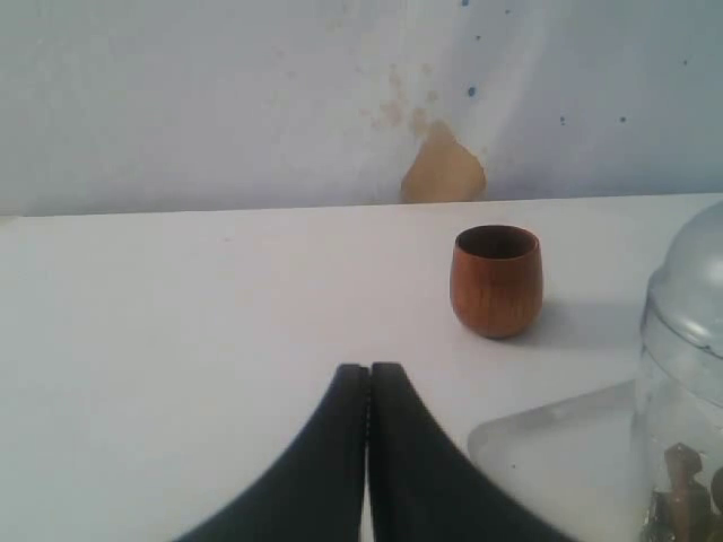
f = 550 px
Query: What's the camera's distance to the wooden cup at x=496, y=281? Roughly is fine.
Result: 0.41 m
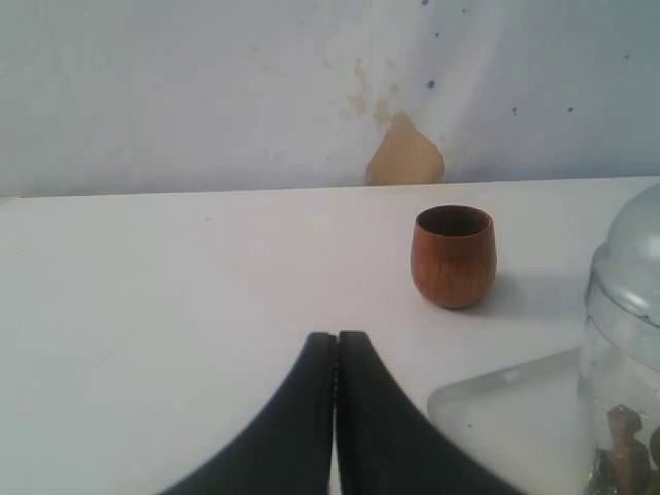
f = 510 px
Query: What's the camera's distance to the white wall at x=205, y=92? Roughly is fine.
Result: 0.66 m
